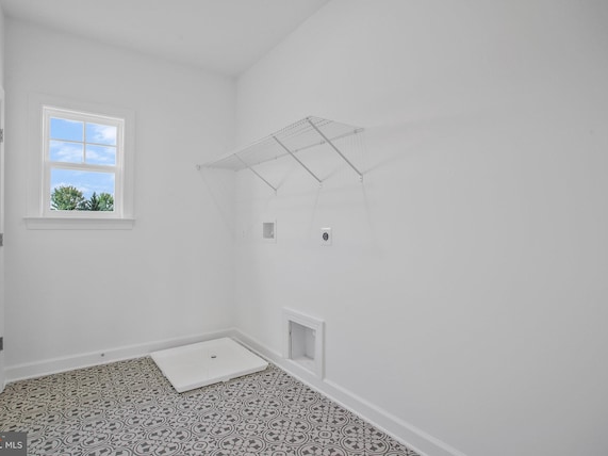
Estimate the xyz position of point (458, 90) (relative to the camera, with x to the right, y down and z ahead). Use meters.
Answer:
(0.75, -0.67, 1.71)

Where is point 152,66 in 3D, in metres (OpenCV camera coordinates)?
(-1.41, -1.50, 3.20)

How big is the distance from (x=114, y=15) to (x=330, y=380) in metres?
3.10

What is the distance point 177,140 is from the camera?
132 inches

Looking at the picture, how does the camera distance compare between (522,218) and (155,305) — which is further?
(155,305)

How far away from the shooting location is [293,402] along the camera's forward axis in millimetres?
2337

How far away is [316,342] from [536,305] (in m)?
1.48

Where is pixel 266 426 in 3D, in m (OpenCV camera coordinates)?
(-0.22, 1.17, 2.05)

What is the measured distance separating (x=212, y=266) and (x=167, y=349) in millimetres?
874

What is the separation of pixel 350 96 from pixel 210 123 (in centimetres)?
178

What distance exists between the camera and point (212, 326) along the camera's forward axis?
3546 millimetres

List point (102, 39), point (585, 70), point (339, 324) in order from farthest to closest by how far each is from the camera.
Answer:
point (102, 39) → point (339, 324) → point (585, 70)

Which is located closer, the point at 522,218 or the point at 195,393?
the point at 522,218

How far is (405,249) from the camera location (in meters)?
1.94

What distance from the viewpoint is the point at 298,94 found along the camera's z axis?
2785 mm

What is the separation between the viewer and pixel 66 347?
280 cm

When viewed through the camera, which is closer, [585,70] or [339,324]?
[585,70]

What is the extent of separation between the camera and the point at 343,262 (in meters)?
2.34

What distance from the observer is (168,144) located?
10.8 ft

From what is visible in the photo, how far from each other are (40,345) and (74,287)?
49cm

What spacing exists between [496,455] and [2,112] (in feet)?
11.7

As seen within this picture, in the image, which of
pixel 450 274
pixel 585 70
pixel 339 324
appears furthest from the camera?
pixel 339 324

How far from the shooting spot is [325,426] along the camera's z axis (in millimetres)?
2053
